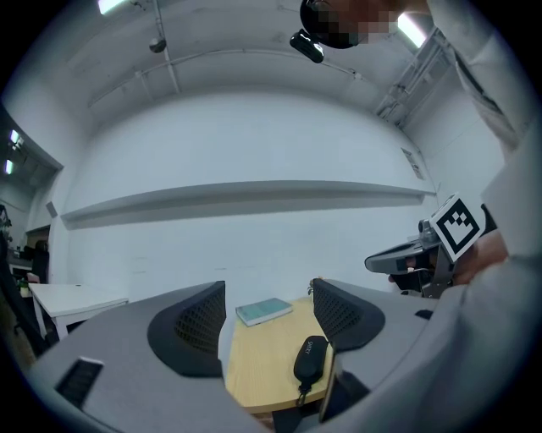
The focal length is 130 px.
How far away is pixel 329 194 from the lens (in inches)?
39.39

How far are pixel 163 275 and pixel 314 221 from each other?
3.653 ft

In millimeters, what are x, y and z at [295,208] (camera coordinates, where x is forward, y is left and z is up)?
(917, -178, 67)

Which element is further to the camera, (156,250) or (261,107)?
(261,107)

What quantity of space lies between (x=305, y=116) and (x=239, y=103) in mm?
683

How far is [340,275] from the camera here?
31.85 inches

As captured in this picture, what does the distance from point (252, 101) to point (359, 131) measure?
4.120ft

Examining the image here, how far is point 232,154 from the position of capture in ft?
2.64

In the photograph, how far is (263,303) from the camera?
647 millimetres

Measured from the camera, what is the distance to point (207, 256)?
0.74m

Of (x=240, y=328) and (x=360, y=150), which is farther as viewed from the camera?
(x=360, y=150)

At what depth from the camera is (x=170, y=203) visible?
2.642ft

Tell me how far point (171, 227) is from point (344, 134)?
1734mm

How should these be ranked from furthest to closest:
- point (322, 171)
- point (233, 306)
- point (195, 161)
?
1. point (322, 171)
2. point (195, 161)
3. point (233, 306)

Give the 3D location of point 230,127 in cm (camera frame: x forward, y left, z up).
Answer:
(88.9, 32.6, 74.0)

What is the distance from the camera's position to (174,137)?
0.81m

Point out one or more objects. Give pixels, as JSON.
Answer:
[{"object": "table", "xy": [262, 371]}, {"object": "case", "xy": [310, 359]}]

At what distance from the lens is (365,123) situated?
127.9cm
